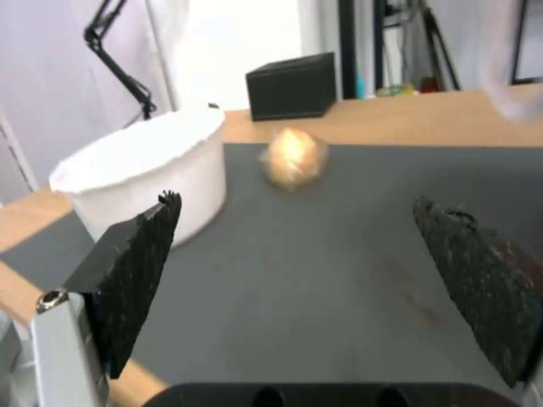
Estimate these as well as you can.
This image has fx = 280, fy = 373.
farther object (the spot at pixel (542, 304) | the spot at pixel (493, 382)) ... spot at pixel (493, 382)
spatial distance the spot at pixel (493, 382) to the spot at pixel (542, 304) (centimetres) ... 14.1
